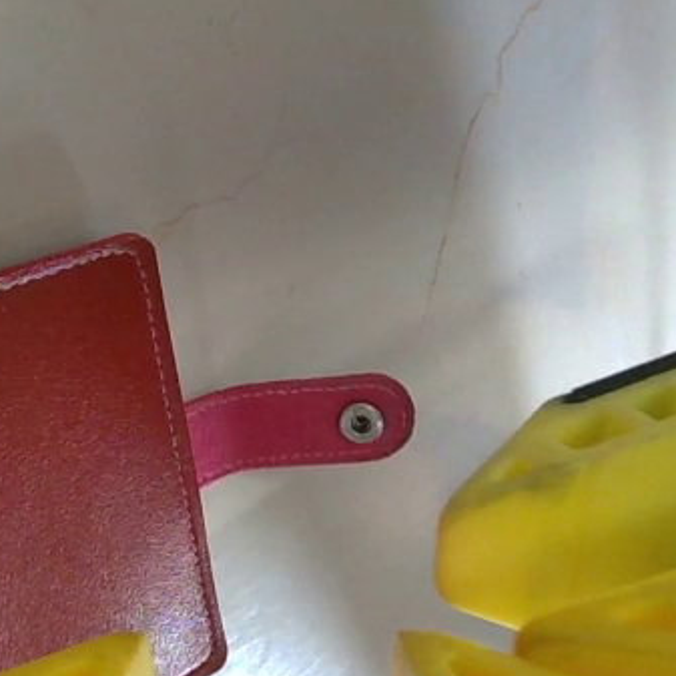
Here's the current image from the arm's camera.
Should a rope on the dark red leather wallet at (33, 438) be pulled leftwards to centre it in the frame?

no

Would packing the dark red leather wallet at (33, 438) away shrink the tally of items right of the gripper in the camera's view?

no

